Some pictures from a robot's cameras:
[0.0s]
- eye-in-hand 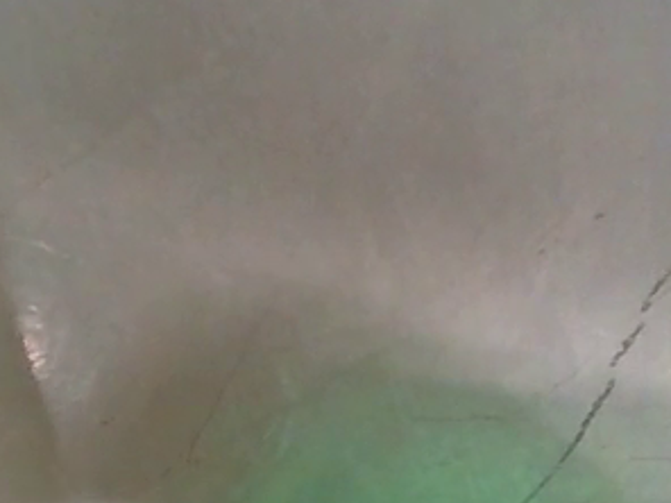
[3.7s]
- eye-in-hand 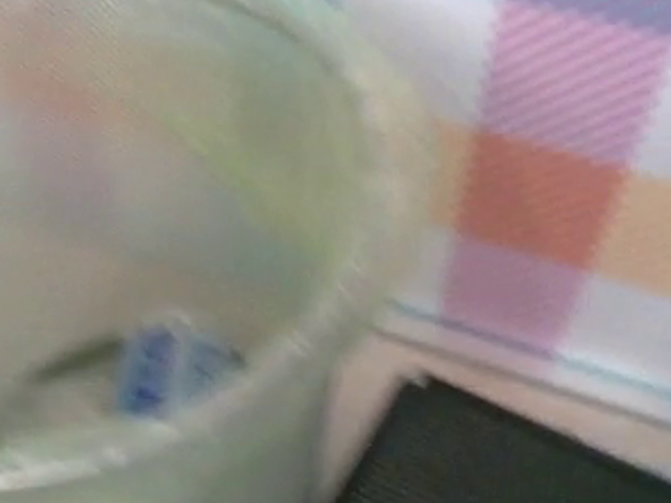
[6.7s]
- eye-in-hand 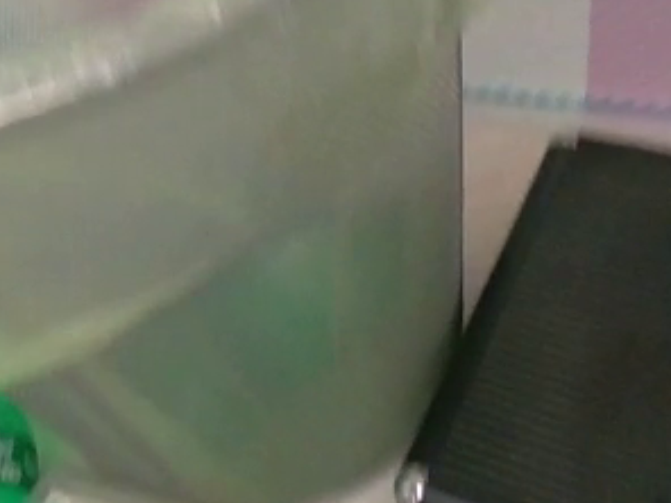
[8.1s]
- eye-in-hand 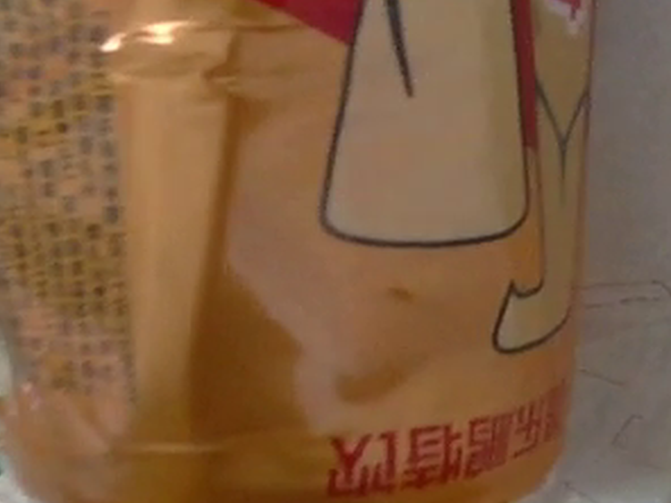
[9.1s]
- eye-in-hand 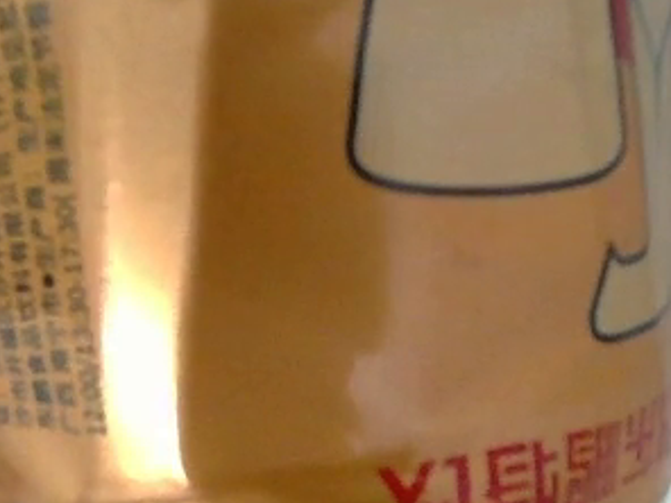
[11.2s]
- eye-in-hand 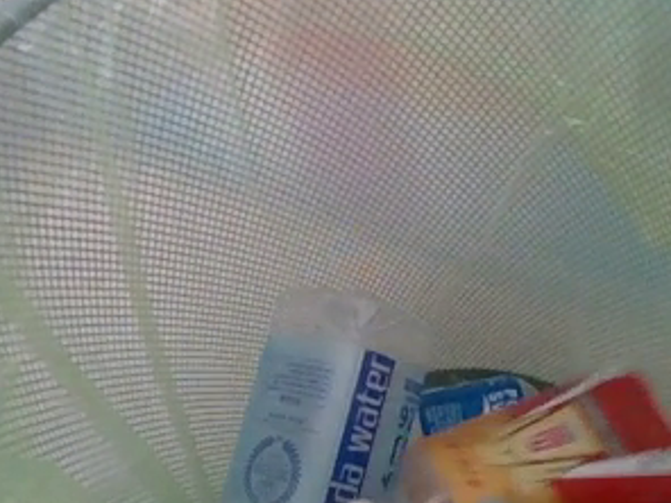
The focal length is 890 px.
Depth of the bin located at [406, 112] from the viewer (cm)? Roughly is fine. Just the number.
32
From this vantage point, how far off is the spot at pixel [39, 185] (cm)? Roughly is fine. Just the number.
27
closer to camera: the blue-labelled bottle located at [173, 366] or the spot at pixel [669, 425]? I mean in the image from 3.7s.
blue-labelled bottle located at [173, 366]
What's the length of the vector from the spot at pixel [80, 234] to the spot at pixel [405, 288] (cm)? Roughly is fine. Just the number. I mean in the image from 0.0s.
4
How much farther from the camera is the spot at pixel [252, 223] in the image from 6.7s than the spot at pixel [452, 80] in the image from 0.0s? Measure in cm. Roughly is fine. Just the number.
14
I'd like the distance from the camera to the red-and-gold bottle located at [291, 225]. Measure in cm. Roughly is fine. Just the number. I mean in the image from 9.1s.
5
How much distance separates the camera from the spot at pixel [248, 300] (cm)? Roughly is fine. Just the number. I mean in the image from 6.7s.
26
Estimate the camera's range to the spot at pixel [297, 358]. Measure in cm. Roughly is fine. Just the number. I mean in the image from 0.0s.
10
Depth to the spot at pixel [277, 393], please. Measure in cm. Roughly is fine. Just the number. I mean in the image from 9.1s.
5
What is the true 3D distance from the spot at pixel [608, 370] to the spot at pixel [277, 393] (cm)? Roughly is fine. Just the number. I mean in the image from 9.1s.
2
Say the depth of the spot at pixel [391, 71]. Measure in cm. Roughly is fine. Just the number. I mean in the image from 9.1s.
5
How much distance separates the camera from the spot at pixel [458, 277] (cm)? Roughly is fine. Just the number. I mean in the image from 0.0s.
10
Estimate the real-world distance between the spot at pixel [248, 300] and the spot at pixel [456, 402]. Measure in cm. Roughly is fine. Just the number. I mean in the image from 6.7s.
13
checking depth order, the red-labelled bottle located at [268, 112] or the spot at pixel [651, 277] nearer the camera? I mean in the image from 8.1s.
red-labelled bottle located at [268, 112]
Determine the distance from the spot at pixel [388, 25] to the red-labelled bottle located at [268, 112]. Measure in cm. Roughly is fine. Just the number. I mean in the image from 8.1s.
1
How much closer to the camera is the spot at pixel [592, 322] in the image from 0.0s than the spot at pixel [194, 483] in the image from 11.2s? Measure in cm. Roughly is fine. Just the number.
25
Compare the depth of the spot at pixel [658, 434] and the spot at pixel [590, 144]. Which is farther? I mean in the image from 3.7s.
spot at pixel [658, 434]
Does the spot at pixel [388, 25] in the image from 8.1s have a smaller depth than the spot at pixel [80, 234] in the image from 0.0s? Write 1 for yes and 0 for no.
1
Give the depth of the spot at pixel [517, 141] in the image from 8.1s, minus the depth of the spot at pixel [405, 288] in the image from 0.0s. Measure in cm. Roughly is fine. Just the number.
-3
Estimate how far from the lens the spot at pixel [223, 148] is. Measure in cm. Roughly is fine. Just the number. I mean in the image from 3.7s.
47
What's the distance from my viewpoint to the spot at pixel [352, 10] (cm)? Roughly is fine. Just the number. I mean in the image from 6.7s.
20
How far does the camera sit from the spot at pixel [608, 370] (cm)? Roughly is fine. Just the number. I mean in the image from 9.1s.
6
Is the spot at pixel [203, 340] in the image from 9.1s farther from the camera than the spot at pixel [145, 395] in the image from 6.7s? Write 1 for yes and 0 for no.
0
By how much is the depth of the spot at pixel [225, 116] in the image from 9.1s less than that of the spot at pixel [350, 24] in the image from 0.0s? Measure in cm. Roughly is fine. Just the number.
4
